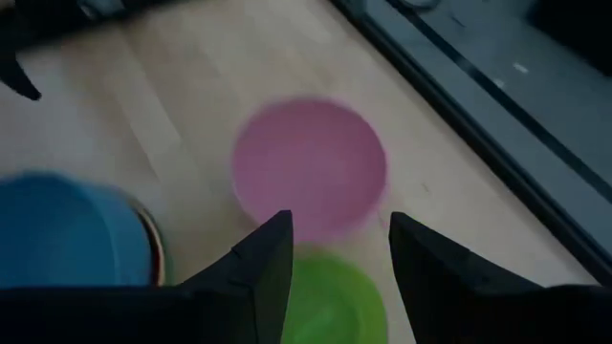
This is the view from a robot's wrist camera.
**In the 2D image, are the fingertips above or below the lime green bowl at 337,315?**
above

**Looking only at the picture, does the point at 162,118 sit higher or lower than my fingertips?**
higher

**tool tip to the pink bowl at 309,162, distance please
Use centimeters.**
25 centimeters

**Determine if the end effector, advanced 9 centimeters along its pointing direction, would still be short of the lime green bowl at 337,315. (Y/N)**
Y

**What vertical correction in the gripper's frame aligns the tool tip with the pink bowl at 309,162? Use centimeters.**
down: 6 centimeters

